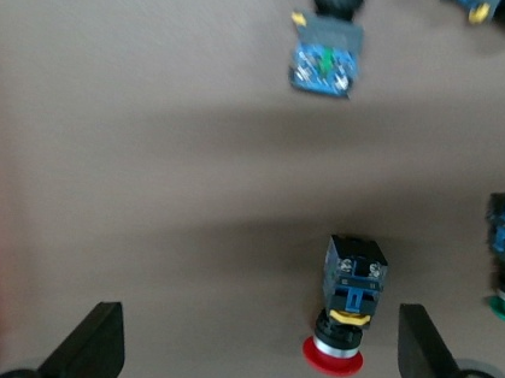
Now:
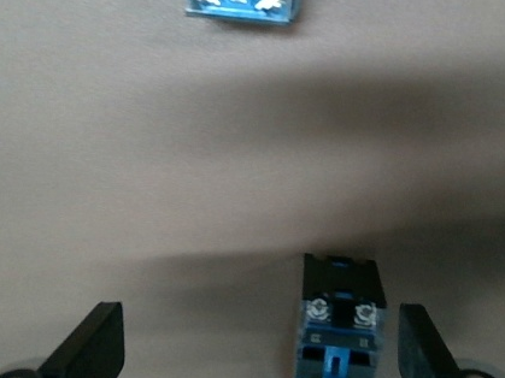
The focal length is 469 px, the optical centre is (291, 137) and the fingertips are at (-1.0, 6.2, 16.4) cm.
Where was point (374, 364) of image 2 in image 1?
[376, 300]
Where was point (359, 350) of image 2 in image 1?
[369, 291]
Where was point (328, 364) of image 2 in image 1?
[349, 298]
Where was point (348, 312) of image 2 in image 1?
[365, 268]
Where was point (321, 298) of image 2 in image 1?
[348, 258]
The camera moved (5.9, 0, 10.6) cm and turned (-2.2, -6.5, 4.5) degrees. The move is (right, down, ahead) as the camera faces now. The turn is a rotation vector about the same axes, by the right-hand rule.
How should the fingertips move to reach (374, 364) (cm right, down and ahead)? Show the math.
Match in image 1: (376, 300)
Lens distortion: small
Without the rotation = (376, 300) rotated by (2.2, 6.5, -4.5) degrees = (443, 275)
Parallax in y = 275 - 364 = -89 px
Pixels from centre = 275 - 137 = 138 px
Depth = (focal length * move down - pixels from centre * move ahead) / parallax = (469 * 0 - 138 * 10.6) / (-89) = (0 - 1462.8) / (-89) = -1462.8 / (-89) = 16.4 cm
Right of the camera = (x - centre x) * depth / focal length = (374 - 291) * 16.4 / 469 = 2.9 cm
Down from the camera = (y - centre y) * depth / focal length = (364 - 137) * 16.4 / 469 = 7.9 cm
From the fingertips = (right, down, depth) - fingertips = (2.9, 7.9, 16.4) - (-1.0, 6.2, 16.4) = (3.9, 1.7, 0.0) cm
If I closed now, would that point be between the fingertips? no
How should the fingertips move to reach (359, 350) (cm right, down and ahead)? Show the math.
Match in image 1: (369, 291)
Lens distortion: small
Without the rotation = (369, 291) rotated by (2.2, 6.5, -4.5) degrees = (435, 266)
Parallax in y = 266 - 350 = -84 px
Pixels from centre = 266 - 137 = 129 px
Depth = (focal length * move down - pixels from centre * move ahead) / parallax = (469 * 0 - 129 * 10.6) / (-84) = (0 - 1367.4) / (-84) = -1367.4 / (-84) = 16.3 cm
Right of the camera = (x - centre x) * depth / focal length = (359 - 291) * 16.3 / 469 = 2.4 cm
Down from the camera = (y - centre y) * depth / focal length = (350 - 137) * 16.3 / 469 = 7.4 cm
From the fingertips = (right, down, depth) - fingertips = (2.4, 7.4, 16.3) - (-1.0, 6.2, 16.4) = (3.4, 1.2, -0.1) cm
If I closed now, would that point be between the fingertips? maybe
